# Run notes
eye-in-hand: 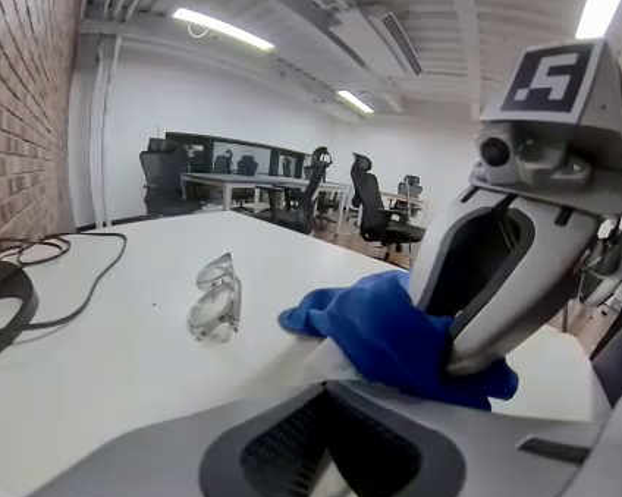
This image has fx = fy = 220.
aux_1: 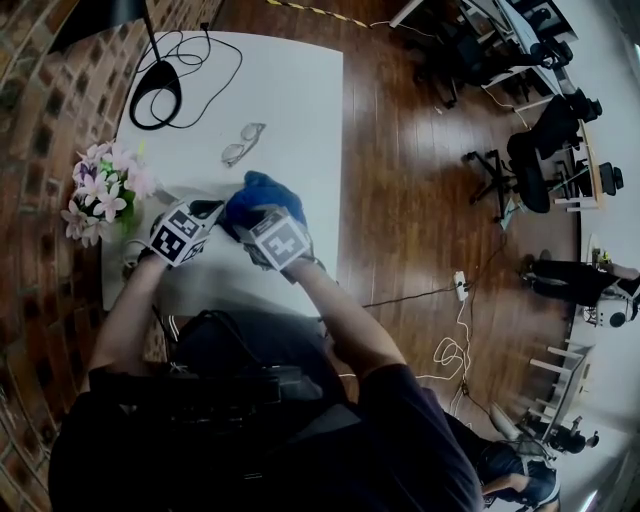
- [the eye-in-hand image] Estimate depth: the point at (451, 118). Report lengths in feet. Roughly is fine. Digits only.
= 12
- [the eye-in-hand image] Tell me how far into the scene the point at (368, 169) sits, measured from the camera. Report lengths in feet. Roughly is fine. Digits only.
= 7
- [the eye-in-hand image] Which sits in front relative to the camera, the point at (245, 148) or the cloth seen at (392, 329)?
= cloth seen at (392, 329)
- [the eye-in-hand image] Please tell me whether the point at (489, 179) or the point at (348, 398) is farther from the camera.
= point at (489, 179)
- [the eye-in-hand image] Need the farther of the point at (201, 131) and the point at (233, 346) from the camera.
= point at (201, 131)
